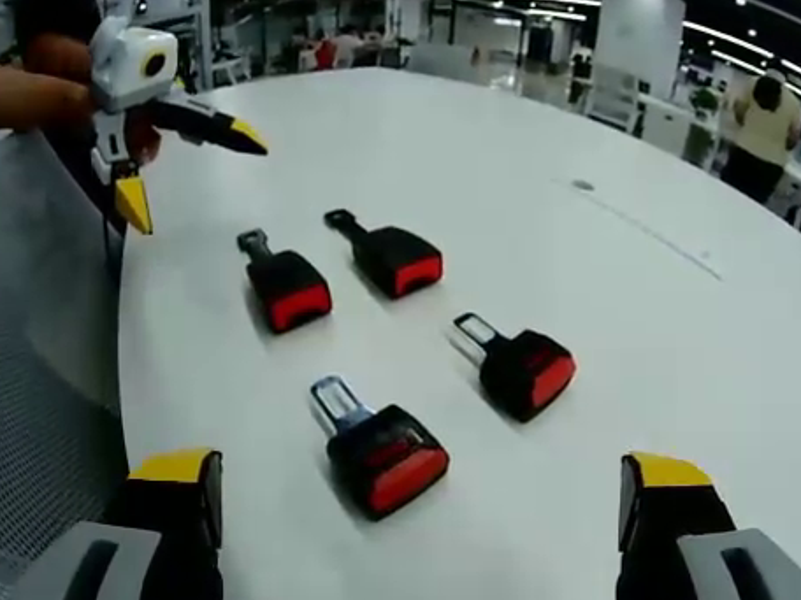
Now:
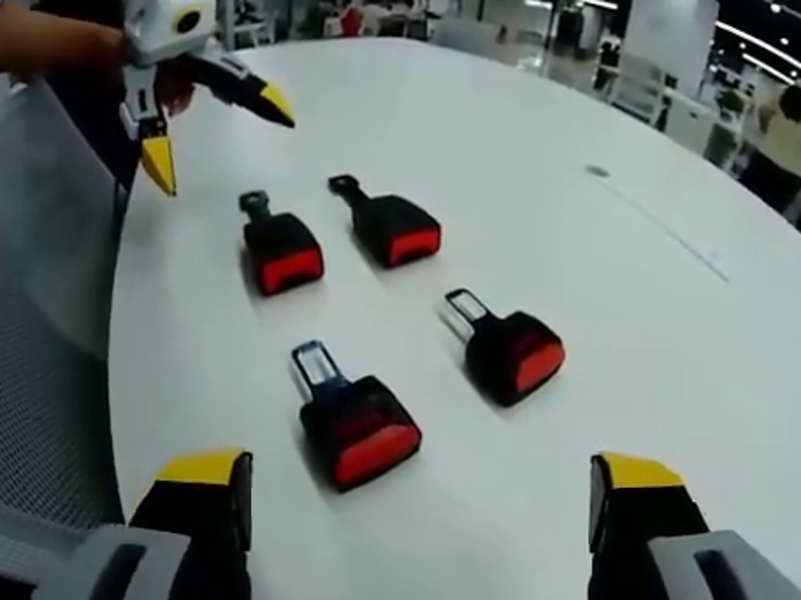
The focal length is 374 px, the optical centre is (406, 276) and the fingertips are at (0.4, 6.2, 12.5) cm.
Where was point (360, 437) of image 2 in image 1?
[390, 465]
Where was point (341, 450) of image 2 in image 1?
[372, 479]
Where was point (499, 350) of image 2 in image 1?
[513, 369]
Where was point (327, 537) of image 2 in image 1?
[363, 563]
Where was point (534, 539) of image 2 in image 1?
[564, 546]
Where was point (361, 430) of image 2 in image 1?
[390, 458]
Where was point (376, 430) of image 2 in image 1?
[405, 457]
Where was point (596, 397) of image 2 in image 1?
[608, 404]
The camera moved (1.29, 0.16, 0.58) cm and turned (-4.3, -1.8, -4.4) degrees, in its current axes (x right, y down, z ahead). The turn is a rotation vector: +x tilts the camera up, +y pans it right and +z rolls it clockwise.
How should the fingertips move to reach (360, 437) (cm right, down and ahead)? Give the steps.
In image 1: (390, 465)
Lens distortion: large, but it mostly cancels out here
With the camera's turn undone = (390, 465) rotated by (4.3, 1.8, 4.4) degrees = (389, 430)
Parallax in x = 389 - 360 = 29 px
Pixels from centre = 389 - 406 = -17 px
Depth = (focal length * move right - pixels from centre * move ahead) / parallax = (374 * 1.29 - (-17) * 0.58) / 29 = (482.46 - (-9.86)) / 29 = 492.32 / 29 = 17.0 cm
Right of the camera ~ -2.2 cm
Down from the camera ~ 7.9 cm
From the fingertips = (right, down, depth) - fingertips = (-2.2, 7.9, 17.0) - (0.4, 6.2, 12.5) = (-2.6, 1.7, 4.5) cm
Would the fingertips close on that exact spot? no
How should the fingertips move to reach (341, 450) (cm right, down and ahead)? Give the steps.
In image 1: (372, 479)
Lens distortion: large, but it mostly cancels out here
With the camera's turn undone = (372, 479) rotated by (4.3, 1.8, 4.4) degrees = (371, 441)
Parallax in x = 371 - 341 = 30 px
Pixels from centre = 371 - 406 = -35 px
Depth = (focal length * move right - pixels from centre * move ahead) / parallax = (374 * 1.29 - (-35) * 0.58) / 30 = (482.46 - (-20.3)) / 30 = 502.76 / 30 = 16.8 cm
Right of the camera ~ -3.2 cm
Down from the camera ~ 8.6 cm
From the fingertips = (right, down, depth) - fingertips = (-3.2, 8.6, 16.8) - (0.4, 6.2, 12.5) = (-3.6, 2.4, 4.3) cm
Would the fingertips close on that exact spot? no
